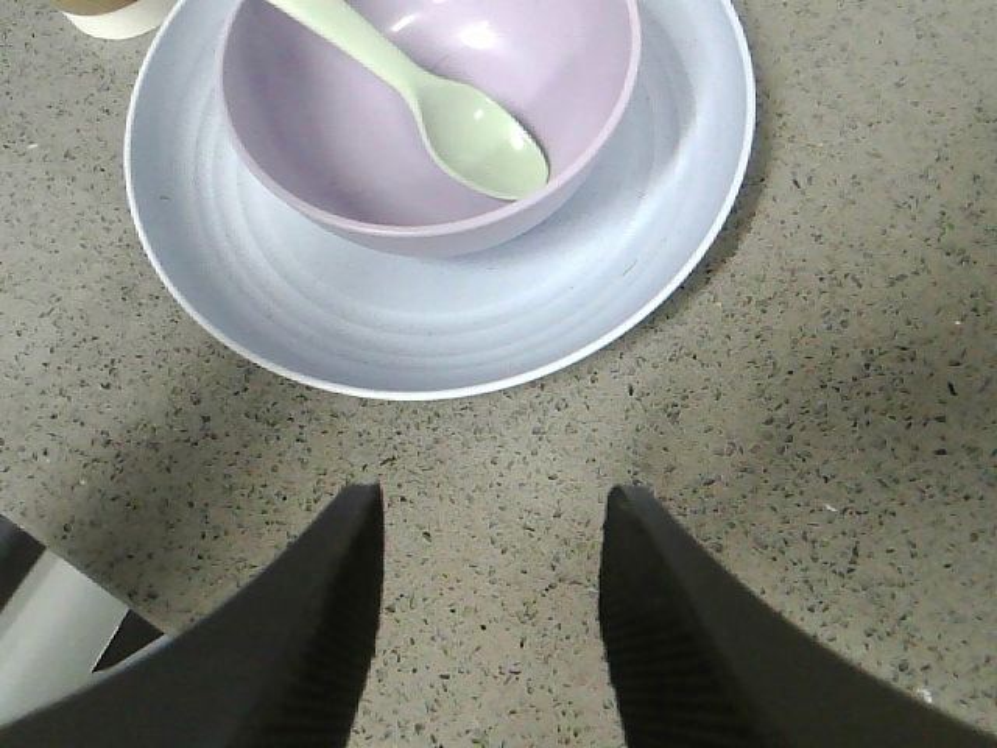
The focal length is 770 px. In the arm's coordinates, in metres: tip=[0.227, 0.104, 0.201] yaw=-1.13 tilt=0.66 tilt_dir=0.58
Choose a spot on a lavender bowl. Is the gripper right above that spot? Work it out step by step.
Lavender bowl: pixel (323, 133)
Spot straight below the gripper: (534, 559)
Gap right in the picture: about -0.074 m
Gap up in the picture: about 0.145 m
Picture right, in the arm's axes = (cos(yaw), sin(yaw)) = (cos(-1.13), sin(-1.13)) = (0.427, -0.904)
Picture up, in the arm's axes = (-sin(yaw), cos(yaw)) = (0.904, 0.427)
Move = gap right * picture right + gap up * picture up = -0.074 * (0.427, -0.904) + 0.145 * (0.904, 0.427) = (0.099, 0.129) m
Goal = tip + move = (0.227, 0.104) + (0.099, 0.129) = (0.326, 0.233) m
Length of the move = sqrt(0.099^2 + 0.129^2) = 0.163 m
Lined up (within 0.02 m)? 0.163 >= 0.02, so no
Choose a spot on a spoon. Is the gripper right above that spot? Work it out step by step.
Spoon: pixel (475, 141)
Spot straight below the gripper: (534, 559)
Gap right in the picture: about -0.021 m
Gap up in the picture: about 0.146 m
Picture right, in the arm's axes = (cos(yaw), sin(yaw)) = (cos(-1.13), sin(-1.13)) = (0.427, -0.904)
Picture up, in the arm's axes = (-sin(yaw), cos(yaw)) = (0.904, 0.427)
Move = gap right * picture right + gap up * picture up = -0.021 * (0.427, -0.904) + 0.146 * (0.904, 0.427) = (0.123, 0.081) m
Goal = tip + move = (0.227, 0.104) + (0.123, 0.081) = (0.350, 0.185) m
Length of the move = sqrt(0.123^2 + 0.081^2) = 0.147 m
Lined up (within 0.02 m)? 0.147 >= 0.02, so no
